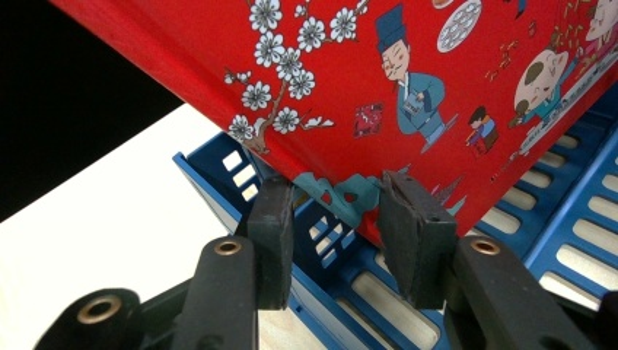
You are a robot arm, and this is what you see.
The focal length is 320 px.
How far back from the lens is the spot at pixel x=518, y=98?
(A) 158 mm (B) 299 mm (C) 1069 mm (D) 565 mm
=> A
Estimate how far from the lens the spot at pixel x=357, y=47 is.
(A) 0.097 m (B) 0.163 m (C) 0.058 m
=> A
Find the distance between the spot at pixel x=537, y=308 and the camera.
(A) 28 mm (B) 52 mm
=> B
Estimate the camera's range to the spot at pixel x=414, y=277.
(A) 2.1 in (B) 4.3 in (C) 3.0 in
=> C
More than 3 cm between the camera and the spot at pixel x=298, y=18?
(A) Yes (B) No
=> A
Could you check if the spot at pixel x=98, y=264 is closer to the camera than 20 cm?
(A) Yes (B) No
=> B
